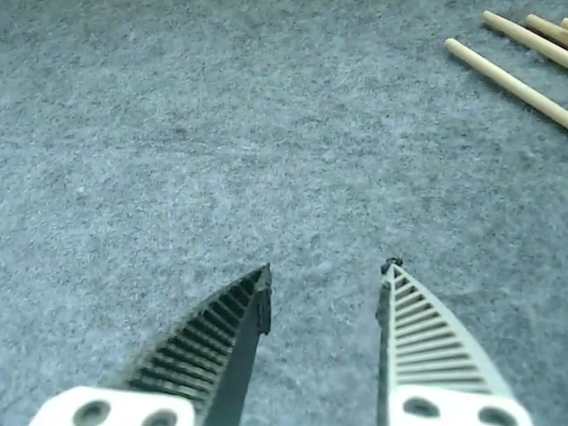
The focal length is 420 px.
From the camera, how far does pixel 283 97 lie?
21.7 cm

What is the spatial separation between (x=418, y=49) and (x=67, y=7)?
0.24m

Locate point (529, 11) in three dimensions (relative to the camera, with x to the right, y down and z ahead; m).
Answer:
(0.120, -0.098, 0.206)

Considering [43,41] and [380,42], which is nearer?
[380,42]

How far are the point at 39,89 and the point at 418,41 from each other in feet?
0.73

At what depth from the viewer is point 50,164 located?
231 mm

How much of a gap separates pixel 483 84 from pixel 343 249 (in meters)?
0.10

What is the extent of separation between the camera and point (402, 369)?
0.08m

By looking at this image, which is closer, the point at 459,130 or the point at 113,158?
the point at 459,130

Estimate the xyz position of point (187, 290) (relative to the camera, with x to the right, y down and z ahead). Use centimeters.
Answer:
(-4.2, 3.3, 18.3)

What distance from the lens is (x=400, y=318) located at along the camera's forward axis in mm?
95

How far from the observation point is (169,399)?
0.07 meters

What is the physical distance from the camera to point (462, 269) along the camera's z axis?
16.2cm

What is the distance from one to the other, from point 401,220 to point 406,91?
6.7 centimetres

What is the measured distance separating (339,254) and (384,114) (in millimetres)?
72

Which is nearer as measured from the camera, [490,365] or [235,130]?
[490,365]

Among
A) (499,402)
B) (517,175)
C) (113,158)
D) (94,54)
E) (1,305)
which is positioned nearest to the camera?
(499,402)

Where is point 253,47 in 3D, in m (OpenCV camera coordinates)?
(-0.017, -0.093, 0.237)

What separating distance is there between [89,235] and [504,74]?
0.21m

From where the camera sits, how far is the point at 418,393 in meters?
0.07

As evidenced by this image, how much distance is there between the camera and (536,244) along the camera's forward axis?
0.16m

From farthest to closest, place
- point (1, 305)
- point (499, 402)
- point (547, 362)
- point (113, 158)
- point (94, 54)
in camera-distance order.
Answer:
point (94, 54)
point (113, 158)
point (1, 305)
point (547, 362)
point (499, 402)

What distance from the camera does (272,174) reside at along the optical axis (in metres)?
0.20
